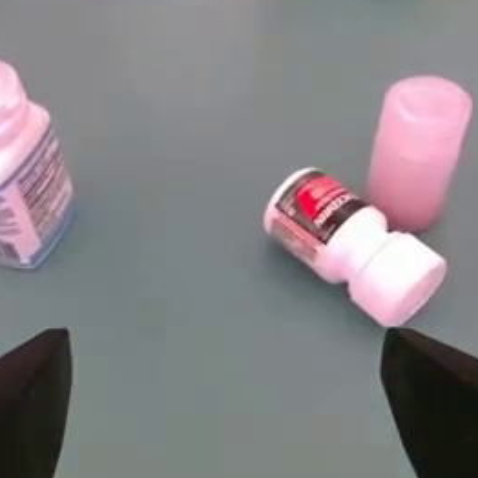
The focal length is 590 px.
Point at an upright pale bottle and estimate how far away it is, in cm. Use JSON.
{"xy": [422, 148], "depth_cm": 22.4}
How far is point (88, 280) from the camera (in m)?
0.26
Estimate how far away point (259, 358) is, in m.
0.23
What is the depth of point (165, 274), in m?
0.26
